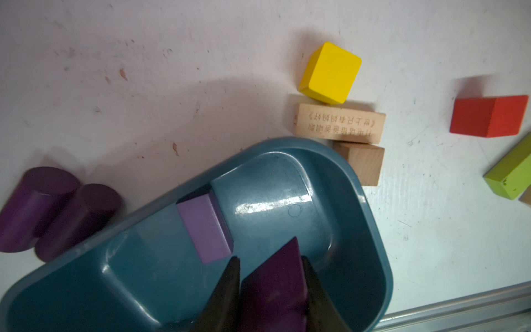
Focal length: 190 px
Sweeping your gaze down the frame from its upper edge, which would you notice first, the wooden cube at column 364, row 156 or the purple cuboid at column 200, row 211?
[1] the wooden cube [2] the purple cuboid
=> 1
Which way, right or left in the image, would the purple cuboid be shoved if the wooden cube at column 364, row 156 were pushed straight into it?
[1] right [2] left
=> 2
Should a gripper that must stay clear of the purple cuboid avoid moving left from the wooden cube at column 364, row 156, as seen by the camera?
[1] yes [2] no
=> 1
